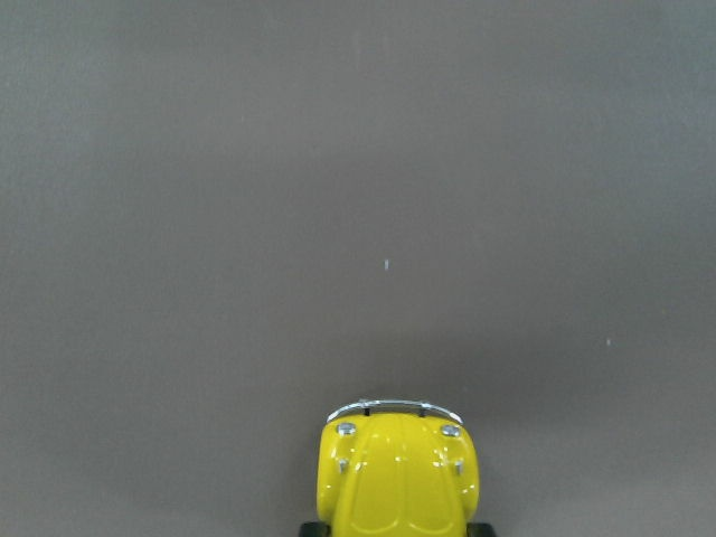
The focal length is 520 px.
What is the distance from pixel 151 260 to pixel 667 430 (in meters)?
0.187

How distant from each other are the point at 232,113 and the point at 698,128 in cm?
18.4

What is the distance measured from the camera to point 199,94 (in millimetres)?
192

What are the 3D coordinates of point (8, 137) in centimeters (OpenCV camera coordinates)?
(-12.3, -4.7, 18.2)

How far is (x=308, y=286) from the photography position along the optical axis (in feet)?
0.588

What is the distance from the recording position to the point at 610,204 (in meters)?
0.197

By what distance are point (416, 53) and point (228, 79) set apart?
74 mm

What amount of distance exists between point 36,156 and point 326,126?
0.102m

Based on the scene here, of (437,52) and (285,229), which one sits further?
(437,52)

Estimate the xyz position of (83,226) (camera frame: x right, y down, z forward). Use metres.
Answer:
(-0.094, -0.015, 0.177)

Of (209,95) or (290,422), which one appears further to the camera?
(209,95)

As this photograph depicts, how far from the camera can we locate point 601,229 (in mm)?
194

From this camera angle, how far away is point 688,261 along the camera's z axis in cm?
19.4

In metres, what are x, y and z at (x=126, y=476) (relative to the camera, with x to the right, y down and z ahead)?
(-0.072, 0.064, 0.160)

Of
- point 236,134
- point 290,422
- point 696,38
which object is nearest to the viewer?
point 290,422

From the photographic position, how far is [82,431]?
6.39 inches

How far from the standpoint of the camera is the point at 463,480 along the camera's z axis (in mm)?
138

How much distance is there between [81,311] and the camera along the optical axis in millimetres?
171

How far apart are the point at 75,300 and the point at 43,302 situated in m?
0.010

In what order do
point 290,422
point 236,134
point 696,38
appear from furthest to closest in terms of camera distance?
point 696,38 > point 236,134 > point 290,422

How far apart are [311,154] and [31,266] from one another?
0.102 m

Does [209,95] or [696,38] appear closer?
[209,95]

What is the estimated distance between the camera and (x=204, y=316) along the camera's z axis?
17.4 cm
